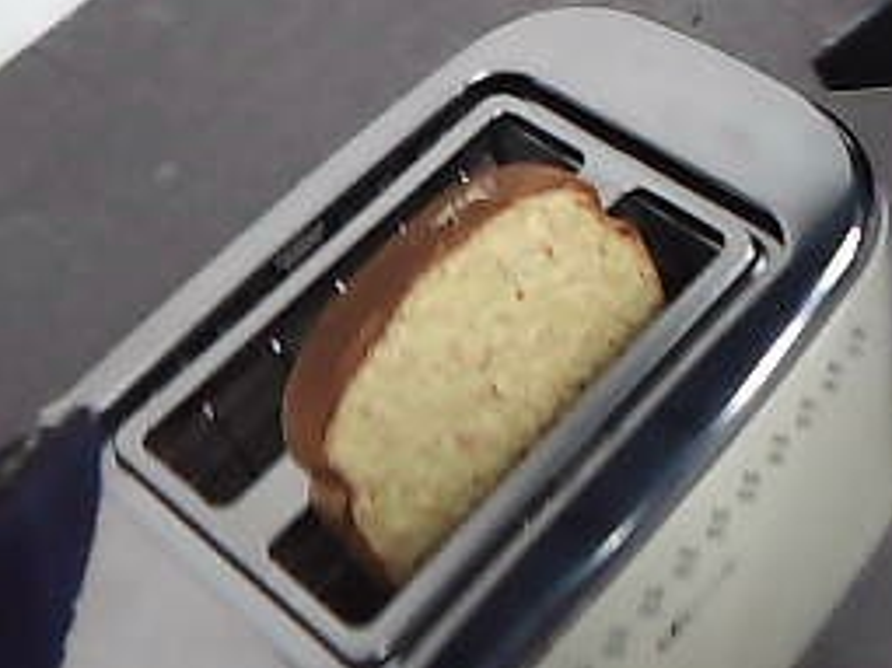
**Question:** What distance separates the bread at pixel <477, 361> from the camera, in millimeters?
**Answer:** 396 mm

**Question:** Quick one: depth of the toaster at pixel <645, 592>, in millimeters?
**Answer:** 398 mm

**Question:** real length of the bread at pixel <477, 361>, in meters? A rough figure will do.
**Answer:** 0.10 m

